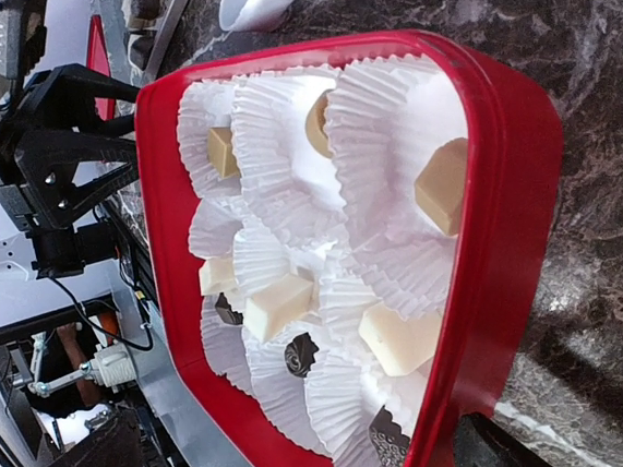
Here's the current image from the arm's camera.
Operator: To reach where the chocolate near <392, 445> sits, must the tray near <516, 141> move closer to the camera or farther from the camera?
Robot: farther
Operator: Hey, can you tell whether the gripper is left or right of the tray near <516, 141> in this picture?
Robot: left
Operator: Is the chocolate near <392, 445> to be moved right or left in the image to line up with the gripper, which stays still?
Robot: left
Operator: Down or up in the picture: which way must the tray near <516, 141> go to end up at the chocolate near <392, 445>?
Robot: down
